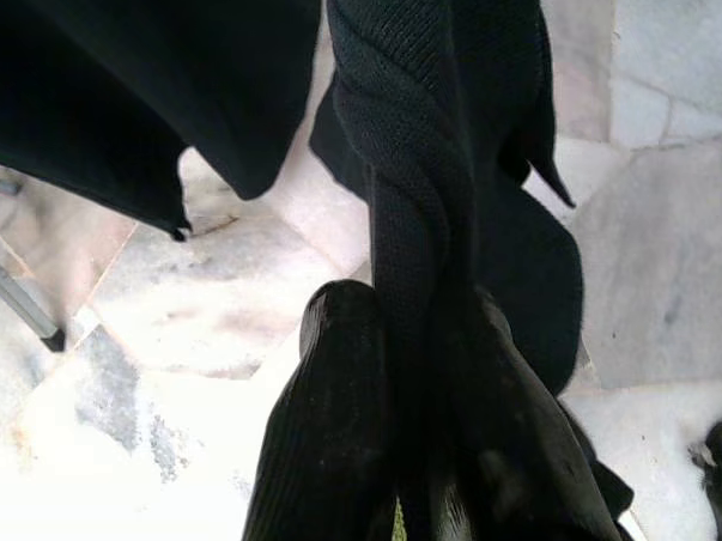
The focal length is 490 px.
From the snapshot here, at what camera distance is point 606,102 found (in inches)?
27.98

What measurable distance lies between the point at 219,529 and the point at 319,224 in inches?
18.11

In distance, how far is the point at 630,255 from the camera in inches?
26.00

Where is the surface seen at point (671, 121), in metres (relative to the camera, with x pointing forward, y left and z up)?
(0.689, -0.441, 0.212)

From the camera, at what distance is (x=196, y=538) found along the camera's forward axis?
2.281ft

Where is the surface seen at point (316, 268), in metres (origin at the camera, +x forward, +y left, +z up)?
(0.728, 0.066, 0.003)

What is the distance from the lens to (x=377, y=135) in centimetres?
7.8

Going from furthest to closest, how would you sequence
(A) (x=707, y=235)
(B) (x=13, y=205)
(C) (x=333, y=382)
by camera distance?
(B) (x=13, y=205) > (A) (x=707, y=235) > (C) (x=333, y=382)

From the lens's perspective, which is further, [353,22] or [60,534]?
[60,534]

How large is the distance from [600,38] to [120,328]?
857 mm

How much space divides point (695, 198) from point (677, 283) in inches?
4.84

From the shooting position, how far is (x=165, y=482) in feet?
2.356

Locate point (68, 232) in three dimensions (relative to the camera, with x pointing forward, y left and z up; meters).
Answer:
(0.807, 0.482, 0.062)

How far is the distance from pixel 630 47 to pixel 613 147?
16.3cm

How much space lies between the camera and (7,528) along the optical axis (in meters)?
0.766

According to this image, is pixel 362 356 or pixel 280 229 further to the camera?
pixel 280 229

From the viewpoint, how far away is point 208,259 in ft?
2.466

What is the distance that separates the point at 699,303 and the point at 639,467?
0.742 ft

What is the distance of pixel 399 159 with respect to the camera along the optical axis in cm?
7.6

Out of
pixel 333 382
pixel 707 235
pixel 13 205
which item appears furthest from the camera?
pixel 13 205

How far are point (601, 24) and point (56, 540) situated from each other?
3.738 feet

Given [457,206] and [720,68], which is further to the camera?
[720,68]

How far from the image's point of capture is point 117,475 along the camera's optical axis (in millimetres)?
735
